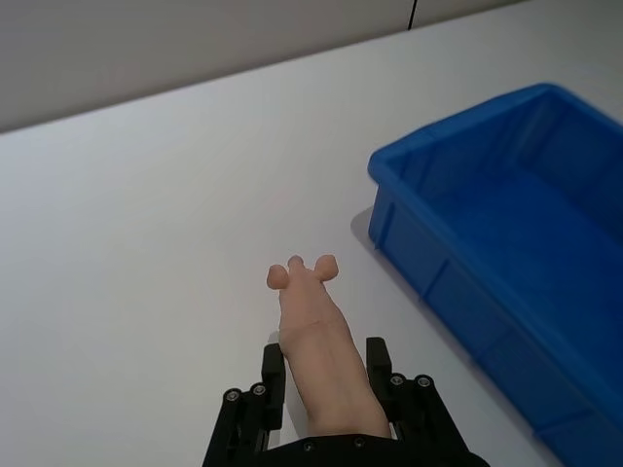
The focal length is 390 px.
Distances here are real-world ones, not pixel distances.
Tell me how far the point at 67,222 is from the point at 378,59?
0.340m

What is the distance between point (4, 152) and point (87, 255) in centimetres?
12.6

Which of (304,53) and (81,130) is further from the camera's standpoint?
(304,53)

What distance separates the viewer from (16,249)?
248 mm

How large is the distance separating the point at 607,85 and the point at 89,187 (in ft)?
1.729

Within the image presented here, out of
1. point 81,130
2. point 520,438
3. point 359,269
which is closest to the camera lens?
point 520,438

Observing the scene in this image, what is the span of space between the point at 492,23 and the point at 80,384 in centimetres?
57.7

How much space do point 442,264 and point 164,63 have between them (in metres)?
0.305

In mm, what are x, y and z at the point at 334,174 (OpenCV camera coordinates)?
(17, -43, 313)

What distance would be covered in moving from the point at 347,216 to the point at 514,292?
0.139m

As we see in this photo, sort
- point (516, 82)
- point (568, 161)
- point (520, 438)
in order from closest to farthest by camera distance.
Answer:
point (520, 438) < point (568, 161) < point (516, 82)

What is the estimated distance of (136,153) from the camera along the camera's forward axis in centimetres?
30.7

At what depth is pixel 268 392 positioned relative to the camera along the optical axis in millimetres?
151

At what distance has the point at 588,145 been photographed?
10.70 inches

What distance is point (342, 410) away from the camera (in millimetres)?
139

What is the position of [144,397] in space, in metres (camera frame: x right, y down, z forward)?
(-0.090, 0.091, 0.204)

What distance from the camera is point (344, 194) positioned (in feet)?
0.988

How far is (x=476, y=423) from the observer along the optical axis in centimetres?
20.9

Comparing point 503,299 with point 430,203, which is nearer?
point 503,299

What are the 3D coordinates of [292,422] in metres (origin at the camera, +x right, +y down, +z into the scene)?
(-0.011, 0.103, 0.201)

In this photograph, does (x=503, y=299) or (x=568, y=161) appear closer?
(x=503, y=299)

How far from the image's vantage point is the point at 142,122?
32.9 centimetres

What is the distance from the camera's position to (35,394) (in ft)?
0.655
